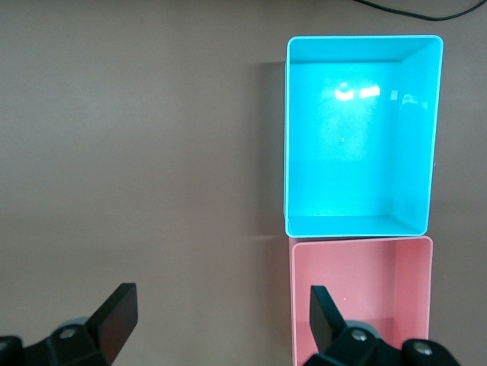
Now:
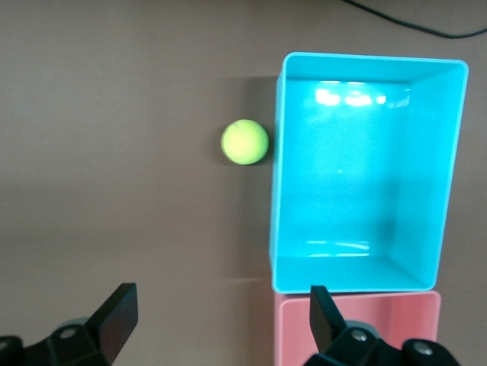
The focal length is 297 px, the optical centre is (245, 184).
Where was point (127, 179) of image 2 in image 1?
[164, 152]
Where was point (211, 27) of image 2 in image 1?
[229, 24]
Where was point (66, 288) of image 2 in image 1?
[115, 245]
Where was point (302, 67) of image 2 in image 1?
[304, 50]
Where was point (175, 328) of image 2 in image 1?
[205, 279]
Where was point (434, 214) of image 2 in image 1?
[423, 168]
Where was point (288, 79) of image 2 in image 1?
[293, 62]
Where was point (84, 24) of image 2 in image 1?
[129, 28]
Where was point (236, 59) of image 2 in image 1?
[250, 49]
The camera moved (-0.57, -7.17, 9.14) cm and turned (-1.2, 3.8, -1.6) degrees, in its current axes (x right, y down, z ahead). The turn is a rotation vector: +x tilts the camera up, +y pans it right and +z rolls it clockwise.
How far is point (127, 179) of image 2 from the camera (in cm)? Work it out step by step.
Match in image 1: (164, 152)
Lens distortion: small
Without the rotation = (164, 152) rotated by (1.2, -3.8, 1.6) degrees = (143, 142)
Shift in y = 142 − 179 = -37 px
Pixels from centre = 142 − 184 = -42 px
Depth = (focal length × move down − pixels from centre × move ahead) ÷ shift = (297 × (-7.17) − (-42) × 9.14) ÷ (-37) = (-2129.49 − (-383.88)) ÷ (-37) = -1745.61 ÷ (-37) = 47.2 cm
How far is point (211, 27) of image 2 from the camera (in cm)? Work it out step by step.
Match in image 1: (229, 24)
Lens distortion: small
Without the rotation = (229, 24) rotated by (1.2, -3.8, 1.6) degrees = (213, 14)
Shift in y = 14 − 27 = -13 px
Pixels from centre = 14 − 184 = -170 px
Depth = (focal length × move down − pixels from centre × move ahead) ÷ shift = (297 × (-7.17) − (-170) × 9.14) ÷ (-13) = (-2129.49 − (-1553.8)) ÷ (-13) = -575.69 ÷ (-13) = 44.3 cm
